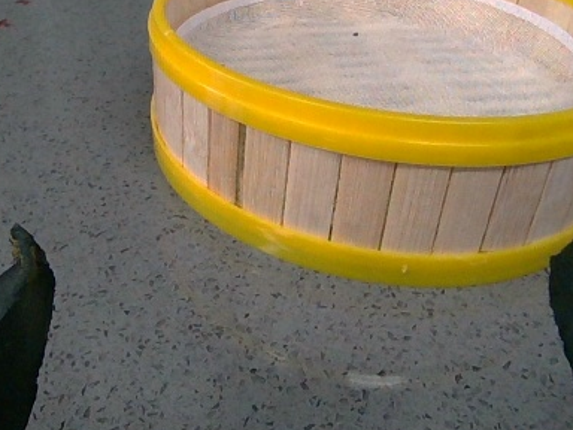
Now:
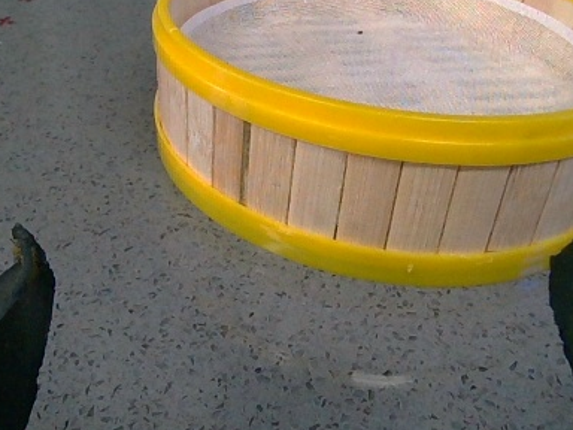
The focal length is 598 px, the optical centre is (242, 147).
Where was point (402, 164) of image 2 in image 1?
[396, 166]
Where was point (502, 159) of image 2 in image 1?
[494, 159]
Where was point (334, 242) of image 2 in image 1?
[330, 243]
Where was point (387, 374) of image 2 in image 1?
[381, 373]
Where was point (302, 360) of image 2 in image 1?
[297, 360]
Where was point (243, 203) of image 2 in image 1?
[239, 205]
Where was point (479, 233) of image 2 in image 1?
[473, 234]
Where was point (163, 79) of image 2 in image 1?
[159, 82]
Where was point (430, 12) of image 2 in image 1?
[425, 14]
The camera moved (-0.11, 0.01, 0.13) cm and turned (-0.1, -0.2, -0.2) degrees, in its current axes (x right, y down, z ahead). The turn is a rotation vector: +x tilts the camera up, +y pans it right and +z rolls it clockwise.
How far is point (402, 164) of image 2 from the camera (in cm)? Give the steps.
In image 1: (396, 166)
Lens distortion: small
Without the rotation = (396, 166) rotated by (0.1, 0.2, 0.2) degrees = (398, 166)
Parallax in x = 398 − 402 = -4 px, too small to triangulate
Estimated depth ≈ 18.5 cm
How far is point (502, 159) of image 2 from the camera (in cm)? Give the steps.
In image 1: (494, 159)
Lens distortion: small
Without the rotation = (494, 159) rotated by (0.1, 0.2, 0.2) degrees = (496, 159)
Parallax in x = 496 − 502 = -6 px, too small to triangulate
Estimated depth ≈ 18.3 cm
